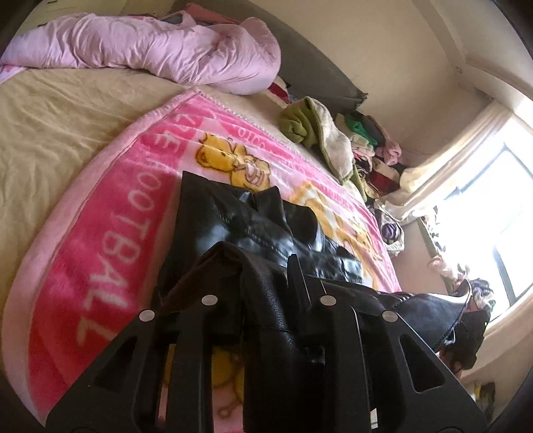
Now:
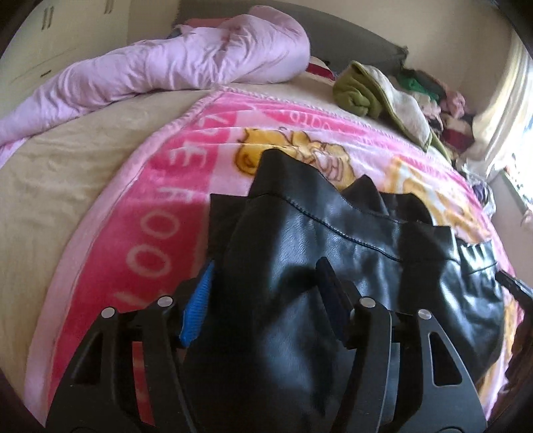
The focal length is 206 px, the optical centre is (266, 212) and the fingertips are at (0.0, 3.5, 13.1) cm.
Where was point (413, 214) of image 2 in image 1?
[304, 220]
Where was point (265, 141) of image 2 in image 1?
[216, 146]
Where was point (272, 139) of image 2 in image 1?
[221, 146]
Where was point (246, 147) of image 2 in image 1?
[204, 148]
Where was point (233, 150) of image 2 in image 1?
[196, 147]
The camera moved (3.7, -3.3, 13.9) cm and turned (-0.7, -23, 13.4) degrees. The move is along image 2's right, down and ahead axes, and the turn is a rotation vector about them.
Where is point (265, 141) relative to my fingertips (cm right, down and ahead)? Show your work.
In image 1: (216, 146)
Lens distortion: too large to triangulate
Depth by eye ≈ 31.5 cm
Right of the camera ≈ -0.1 cm
Down from the camera ≈ -11.2 cm
Offset = (right, down, depth) - fingertips = (-0.1, -11.2, 31.5) - (0.0, 3.5, 13.1) = (-0.1, -14.7, 18.4) cm
Between the fingers? no
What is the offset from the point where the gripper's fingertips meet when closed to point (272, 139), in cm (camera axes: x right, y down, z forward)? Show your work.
In image 1: (221, 146)
Lens distortion: too large to triangulate
Depth by eye ≈ 32.8 cm
Right of the camera ≈ 1.1 cm
Down from the camera ≈ -12.1 cm
Offset = (right, down, depth) - fingertips = (1.1, -12.1, 32.8) - (0.0, 3.5, 13.1) = (1.1, -15.6, 19.7) cm
Between the fingers? no
